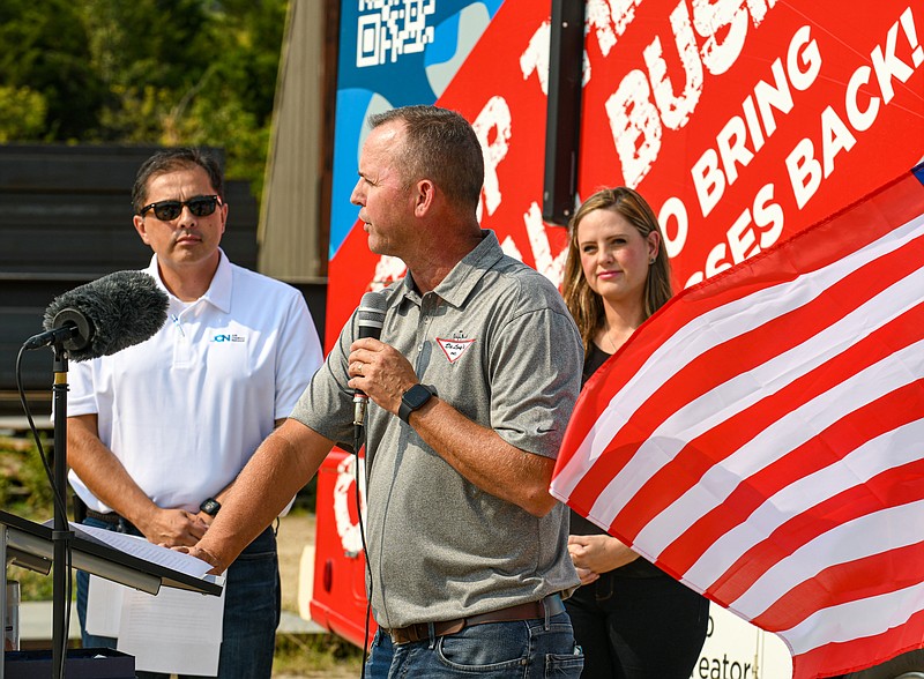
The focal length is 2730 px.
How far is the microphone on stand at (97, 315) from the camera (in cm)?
572.1
